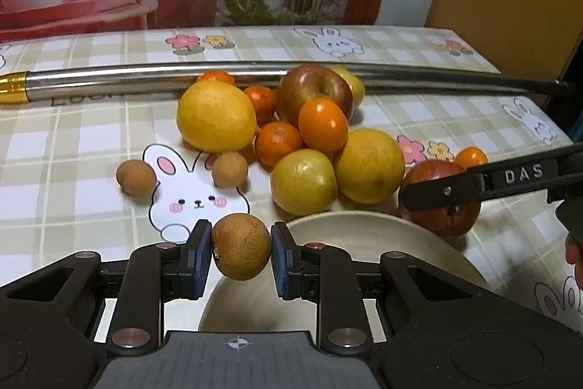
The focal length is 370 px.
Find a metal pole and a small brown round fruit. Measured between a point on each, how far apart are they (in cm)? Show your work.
Metal pole: at (246, 73), depth ≈ 35.0 cm
Small brown round fruit: at (241, 250), depth ≈ 14.0 cm
Offset in the image plane ≈ 10.8 cm
Depth offset = 35.0 − 14.0 = 21.0 cm
Distance = √(offset in the image plane² + depth offset²) = √(10.8² + 21.0²) = 23.6 cm
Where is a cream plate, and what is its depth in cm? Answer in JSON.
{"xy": [350, 231], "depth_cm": 23.0}
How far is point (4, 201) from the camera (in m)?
0.23
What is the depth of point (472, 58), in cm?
52.3
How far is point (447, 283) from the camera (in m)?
0.08
